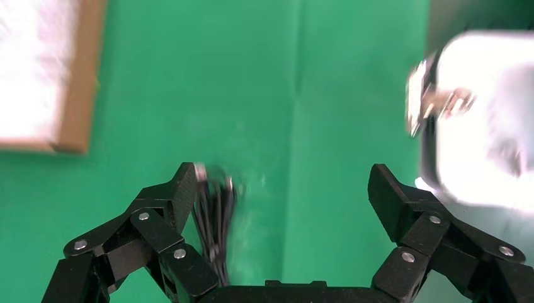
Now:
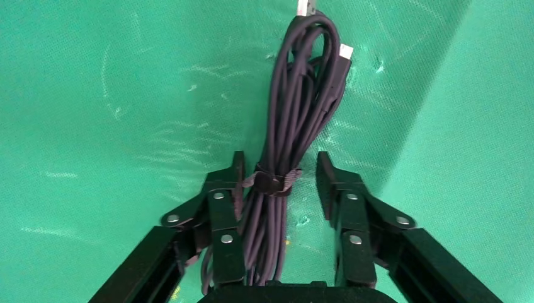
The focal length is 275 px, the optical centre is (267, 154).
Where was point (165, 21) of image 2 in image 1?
hidden
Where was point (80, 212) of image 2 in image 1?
out of view
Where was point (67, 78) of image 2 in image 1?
hidden
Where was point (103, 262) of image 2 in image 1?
out of view
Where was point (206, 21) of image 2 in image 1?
hidden
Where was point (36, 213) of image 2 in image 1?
out of view
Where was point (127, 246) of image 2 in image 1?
out of view
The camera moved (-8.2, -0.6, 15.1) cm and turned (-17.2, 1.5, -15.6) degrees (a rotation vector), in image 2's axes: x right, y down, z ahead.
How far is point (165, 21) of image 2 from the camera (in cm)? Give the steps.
Match in image 1: hidden, so can't triangulate
Depth: about 15.2 cm
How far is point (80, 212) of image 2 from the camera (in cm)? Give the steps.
Match in image 1: out of view, so can't triangulate
Depth: about 17.6 cm
